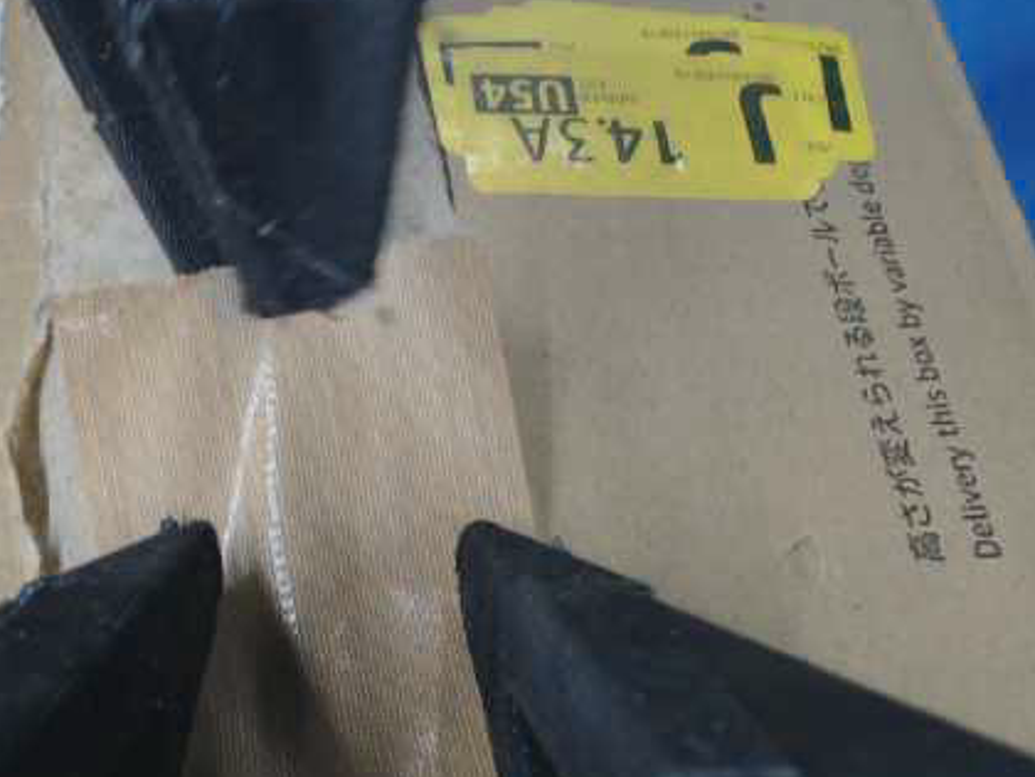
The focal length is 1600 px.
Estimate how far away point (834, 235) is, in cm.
19.8
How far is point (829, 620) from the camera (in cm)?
17.0
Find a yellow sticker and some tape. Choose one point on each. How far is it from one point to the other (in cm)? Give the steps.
Yellow sticker: at (644, 104), depth ≈ 20.8 cm
Tape: at (326, 474), depth ≈ 16.1 cm
Gap in the image plane ≈ 6.4 cm
Depth gap = 20.8 - 16.1 = 4.7 cm
Distance = sqrt(gap in the image plane^2 + depth gap^2) = sqrt(6.4^2 + 4.7^2) = 7.9 cm
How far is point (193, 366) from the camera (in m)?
0.166
